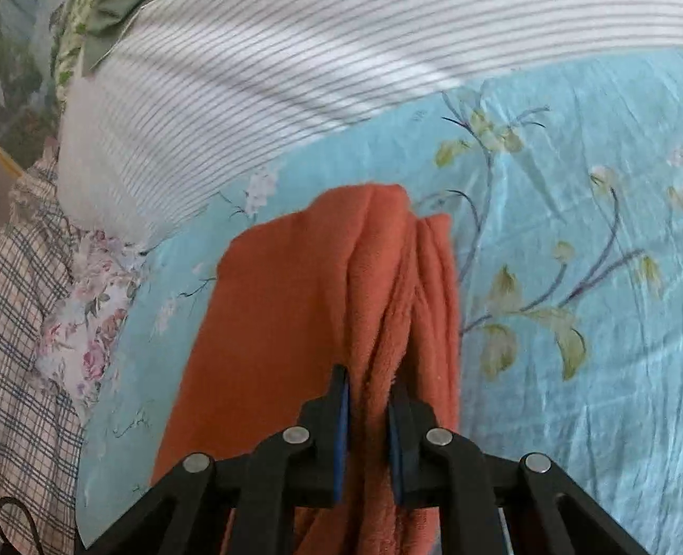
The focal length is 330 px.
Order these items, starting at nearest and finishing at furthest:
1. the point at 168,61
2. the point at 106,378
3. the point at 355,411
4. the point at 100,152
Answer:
the point at 355,411
the point at 168,61
the point at 100,152
the point at 106,378

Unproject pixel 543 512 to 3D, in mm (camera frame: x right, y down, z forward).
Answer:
(42, 50, 45)

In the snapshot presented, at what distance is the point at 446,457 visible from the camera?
0.217 ft

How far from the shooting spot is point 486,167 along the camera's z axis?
0.17 m

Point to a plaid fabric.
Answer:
[3, 366]

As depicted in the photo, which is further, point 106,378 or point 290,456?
point 106,378

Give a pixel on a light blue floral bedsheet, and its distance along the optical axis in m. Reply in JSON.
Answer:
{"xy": [604, 312], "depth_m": 0.090}

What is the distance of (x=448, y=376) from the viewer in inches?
4.48

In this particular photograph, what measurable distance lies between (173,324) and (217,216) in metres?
0.15

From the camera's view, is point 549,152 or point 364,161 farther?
point 364,161

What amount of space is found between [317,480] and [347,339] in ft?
0.18

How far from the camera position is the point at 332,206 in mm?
153

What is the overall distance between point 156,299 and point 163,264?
7.0 cm

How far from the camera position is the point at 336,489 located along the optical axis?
0.06 m

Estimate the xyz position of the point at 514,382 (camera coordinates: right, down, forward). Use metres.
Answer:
(0.064, 0.039, 0.105)

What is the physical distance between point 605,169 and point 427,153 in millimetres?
123

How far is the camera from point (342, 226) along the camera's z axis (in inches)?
5.29

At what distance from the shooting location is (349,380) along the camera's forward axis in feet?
0.34

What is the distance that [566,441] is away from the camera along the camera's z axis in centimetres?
8.1

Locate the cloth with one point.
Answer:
(283, 312)
